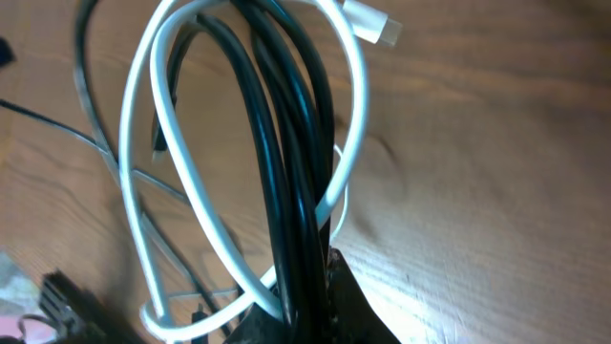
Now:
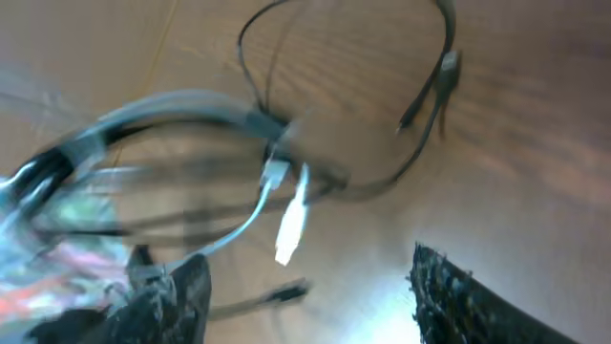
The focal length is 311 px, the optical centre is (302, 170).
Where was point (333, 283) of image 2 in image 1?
[244, 220]
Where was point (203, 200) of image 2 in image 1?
[110, 199]
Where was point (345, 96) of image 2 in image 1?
[218, 63]
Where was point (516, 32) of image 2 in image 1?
out of view
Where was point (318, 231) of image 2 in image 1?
[222, 184]
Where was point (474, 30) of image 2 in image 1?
out of view
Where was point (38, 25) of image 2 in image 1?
out of view
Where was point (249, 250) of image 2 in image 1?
[166, 226]
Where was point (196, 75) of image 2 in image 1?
[70, 82]
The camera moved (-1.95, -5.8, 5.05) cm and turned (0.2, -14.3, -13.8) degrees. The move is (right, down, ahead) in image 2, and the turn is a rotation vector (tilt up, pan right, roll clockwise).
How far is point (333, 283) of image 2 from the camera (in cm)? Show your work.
In image 1: (244, 220)
Lens distortion: small
With the camera's turn undone = (244, 220) rotated by (-0.2, 14.3, 13.8) degrees = (311, 214)
Disparity in y = 214 - 283 = -69 px
Pixels from centre = 214 - 170 = 44 px
Depth = (focal length * move down - pixels from centre * move ahead) / disparity = (311 * (-5.8) - 44 * 5.05) / (-69) = (-1803.8 - 222.2) / (-69) = -2026 / (-69) = 29.4 cm
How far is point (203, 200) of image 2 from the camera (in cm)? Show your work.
In image 1: (110, 199)
Lens distortion: small
With the camera's turn undone = (110, 199) rotated by (-0.2, 14.3, 13.8) degrees = (203, 164)
Disparity in y = 164 - 200 = -36 px
Pixels from centre = 164 - 170 = -6 px
Depth = (focal length * move down - pixels from centre * move ahead) / disparity = (311 * (-5.8) - (-6) * 5.05) / (-36) = (-1803.8 - (-30.3)) / (-36) = -1773.5 / (-36) = 49.3 cm
